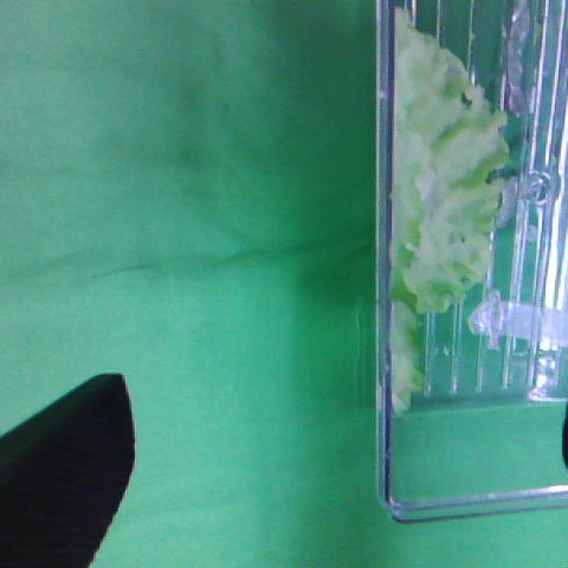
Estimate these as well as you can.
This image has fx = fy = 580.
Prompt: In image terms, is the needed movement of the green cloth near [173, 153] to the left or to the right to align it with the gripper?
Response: right

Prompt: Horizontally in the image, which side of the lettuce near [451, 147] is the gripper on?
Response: left

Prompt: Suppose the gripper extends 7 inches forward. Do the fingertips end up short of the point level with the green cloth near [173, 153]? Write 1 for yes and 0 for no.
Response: 0

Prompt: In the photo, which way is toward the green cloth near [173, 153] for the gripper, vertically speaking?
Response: up

